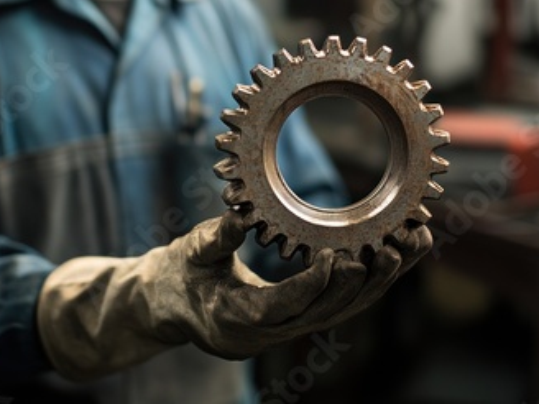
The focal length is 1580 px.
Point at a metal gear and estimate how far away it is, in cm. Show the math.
Position in the image: (303, 89)
Endpoints: (219, 176), (441, 115)
Apparent size = √((441 − 219)² + (176 − 115)²) = 230 px
Physical size ≈ 14.5 cm
Depth = focal length × physical size ÷ apparent size = 1580 × 14.5 ÷ 230 = 99.6 cm
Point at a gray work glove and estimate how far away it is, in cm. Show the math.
Position in the image: (202, 299)
Endpoints: (38, 322), (429, 247)
Apparent size = √((429 − 38)² + (322 − 247)²) = 398 px
Physical size ≈ 27.2 cm
Depth = focal length × physical size ÷ apparent size = 1580 × 27.2 ÷ 398 = 108.0 cm
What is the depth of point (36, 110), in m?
1.31
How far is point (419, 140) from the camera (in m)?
1.00
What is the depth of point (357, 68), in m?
0.99
